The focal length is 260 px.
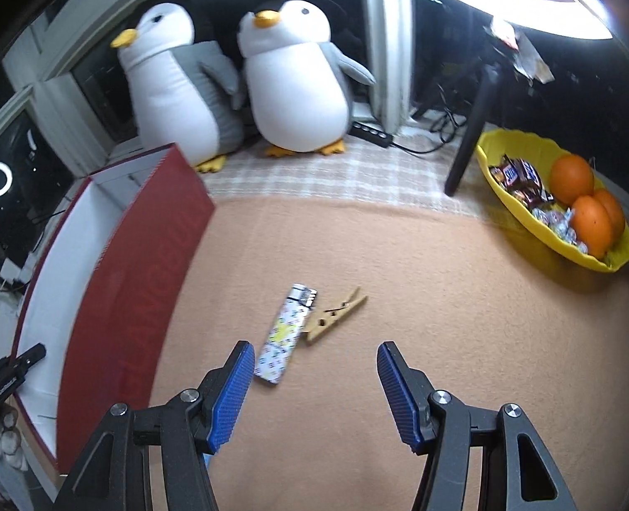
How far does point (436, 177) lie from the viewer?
27.2 centimetres

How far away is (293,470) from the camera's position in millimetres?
139

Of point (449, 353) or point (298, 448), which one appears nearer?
point (298, 448)

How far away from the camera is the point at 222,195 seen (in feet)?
0.99

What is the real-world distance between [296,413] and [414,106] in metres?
0.40

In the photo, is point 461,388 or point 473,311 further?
point 473,311

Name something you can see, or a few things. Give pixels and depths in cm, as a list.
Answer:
- clothespin (333, 313): 19.3 cm
- lighter (286, 331): 19.0 cm

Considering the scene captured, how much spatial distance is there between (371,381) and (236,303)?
13.4 centimetres

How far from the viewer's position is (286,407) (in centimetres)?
16.7

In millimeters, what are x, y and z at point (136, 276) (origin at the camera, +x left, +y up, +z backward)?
(148, -13, -176)

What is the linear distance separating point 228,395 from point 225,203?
255mm

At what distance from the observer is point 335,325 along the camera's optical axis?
196mm

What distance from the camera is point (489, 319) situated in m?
0.18

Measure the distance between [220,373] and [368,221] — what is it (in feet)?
0.66

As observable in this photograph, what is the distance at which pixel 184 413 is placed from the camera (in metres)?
0.06

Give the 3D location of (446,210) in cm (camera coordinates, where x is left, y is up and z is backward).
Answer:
(-13.8, 5.0, -24.3)

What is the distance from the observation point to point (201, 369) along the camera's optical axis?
0.19 meters

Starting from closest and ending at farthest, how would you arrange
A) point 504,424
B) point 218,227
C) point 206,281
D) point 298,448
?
point 504,424 < point 298,448 < point 206,281 < point 218,227
